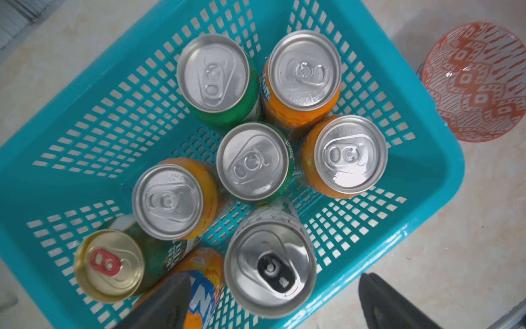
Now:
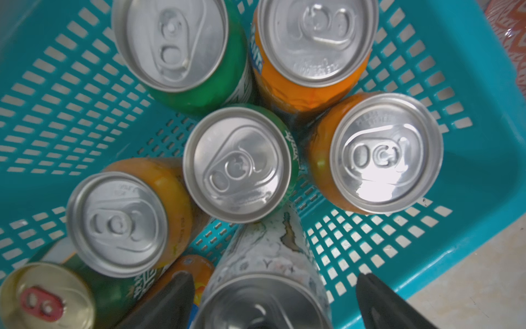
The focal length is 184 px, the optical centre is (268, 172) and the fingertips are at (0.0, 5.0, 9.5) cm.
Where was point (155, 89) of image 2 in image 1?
[200, 110]
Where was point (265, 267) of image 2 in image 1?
[272, 218]
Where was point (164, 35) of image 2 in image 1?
[208, 78]
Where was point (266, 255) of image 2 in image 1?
[272, 214]
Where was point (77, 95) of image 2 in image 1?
[130, 114]
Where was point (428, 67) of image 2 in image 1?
[382, 98]
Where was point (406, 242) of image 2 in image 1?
[375, 223]
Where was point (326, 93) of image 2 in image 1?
[312, 115]
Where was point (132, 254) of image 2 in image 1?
[175, 223]
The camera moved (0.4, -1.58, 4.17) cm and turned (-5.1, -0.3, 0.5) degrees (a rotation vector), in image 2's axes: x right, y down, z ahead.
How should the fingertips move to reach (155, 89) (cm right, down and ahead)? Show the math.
Match in image 1: (200, 110)
Lens distortion: small
Corrected for the turn = (200, 110) rotated by (5.1, 0.3, -0.5) degrees = (198, 92)
Parallax in x = 198 - 155 = 43 px
Pixels from centre = 198 - 268 = -70 px
Depth = (focal length * move right - pixels from centre * move ahead) / parallax = (184 * 0.4 - (-70) * 4.17) / 43 = (73.6 - (-291.9)) / 43 = 365.5 / 43 = 8.5 cm
Right of the camera ≈ -5.3 cm
Down from the camera ≈ -3.6 cm
Offset = (right, down, depth) - fingertips = (-5.3, -3.6, 8.5) - (0.0, 5.0, 9.5) = (-5.3, -8.6, -1.0) cm
Would closing now pinch that exact spot? no
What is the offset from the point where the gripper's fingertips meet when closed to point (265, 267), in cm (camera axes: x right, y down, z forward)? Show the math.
Match in image 1: (272, 218)
Lens distortion: small
Corrected for the turn = (272, 218) rotated by (5.1, 0.3, -0.5) degrees = (273, 201)
Parallax in y = 201 - 267 = -66 px
Pixels from centre = 201 - 172 = 29 px
Depth = (focal length * move down - pixels from centre * move ahead) / parallax = (184 * (-1.58) - 29 * 4.17) / (-66) = (-290.72 - 120.93) / (-66) = -411.65 / (-66) = 6.2 cm
Right of the camera ≈ -0.1 cm
Down from the camera ≈ 3.0 cm
Offset = (right, down, depth) - fingertips = (-0.1, 3.0, 6.2) - (0.0, 5.0, 9.5) = (-0.1, -2.0, -3.3) cm
Would closing now pinch that exact spot? no
